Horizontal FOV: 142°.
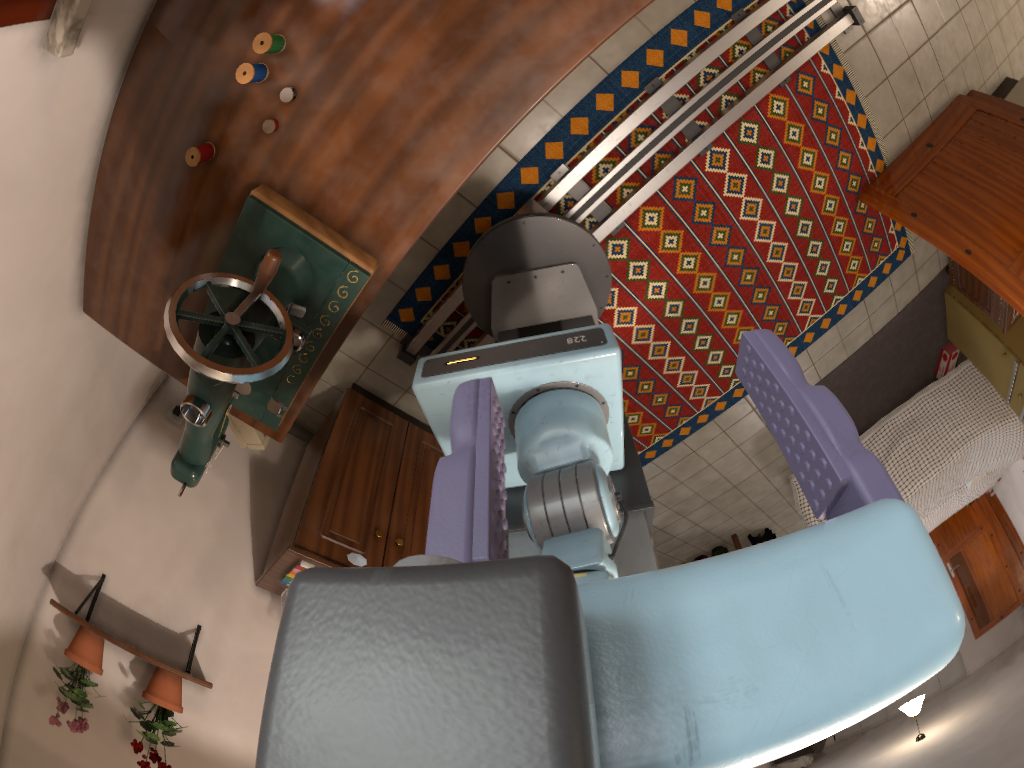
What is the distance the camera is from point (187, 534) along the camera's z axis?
115.5 cm

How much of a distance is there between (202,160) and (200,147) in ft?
0.065

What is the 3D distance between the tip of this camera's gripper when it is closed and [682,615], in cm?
8.3

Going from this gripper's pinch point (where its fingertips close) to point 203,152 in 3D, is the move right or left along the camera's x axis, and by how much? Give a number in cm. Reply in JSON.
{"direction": "left", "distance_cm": 42.5}

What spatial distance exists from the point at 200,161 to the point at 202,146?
0.023m

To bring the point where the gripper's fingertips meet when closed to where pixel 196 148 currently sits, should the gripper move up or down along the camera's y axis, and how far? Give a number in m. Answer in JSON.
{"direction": "up", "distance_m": 0.325}

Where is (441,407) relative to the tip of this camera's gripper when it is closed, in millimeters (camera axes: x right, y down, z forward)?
(-109, 34, 529)

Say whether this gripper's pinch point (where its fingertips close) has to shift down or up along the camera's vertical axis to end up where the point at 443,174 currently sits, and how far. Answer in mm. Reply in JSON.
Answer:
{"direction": "up", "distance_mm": 277}

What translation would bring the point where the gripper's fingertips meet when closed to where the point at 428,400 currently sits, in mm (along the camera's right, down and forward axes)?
(-128, 22, 519)

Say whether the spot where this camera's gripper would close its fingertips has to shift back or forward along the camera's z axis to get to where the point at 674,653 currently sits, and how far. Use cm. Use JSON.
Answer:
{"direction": "back", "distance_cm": 7.8}

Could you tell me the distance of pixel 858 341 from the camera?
1.592 m

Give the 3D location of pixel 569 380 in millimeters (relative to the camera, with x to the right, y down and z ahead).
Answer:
(87, -5, 618)

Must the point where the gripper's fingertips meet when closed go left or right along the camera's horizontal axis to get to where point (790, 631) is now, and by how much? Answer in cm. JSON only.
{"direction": "right", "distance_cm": 3.9}

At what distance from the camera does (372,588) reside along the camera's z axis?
0.035m

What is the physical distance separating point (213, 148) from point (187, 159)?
0.044m

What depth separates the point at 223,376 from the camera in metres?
0.316

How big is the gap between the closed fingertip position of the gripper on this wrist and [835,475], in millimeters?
90

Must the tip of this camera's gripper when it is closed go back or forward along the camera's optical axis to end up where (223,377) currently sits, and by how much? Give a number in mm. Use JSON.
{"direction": "forward", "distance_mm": 198}

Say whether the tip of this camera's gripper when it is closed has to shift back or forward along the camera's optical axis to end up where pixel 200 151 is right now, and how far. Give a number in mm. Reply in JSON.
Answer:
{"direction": "forward", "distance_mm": 269}

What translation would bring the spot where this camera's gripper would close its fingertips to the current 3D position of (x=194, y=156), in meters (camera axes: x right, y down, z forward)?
(-0.434, -0.317, 0.268)
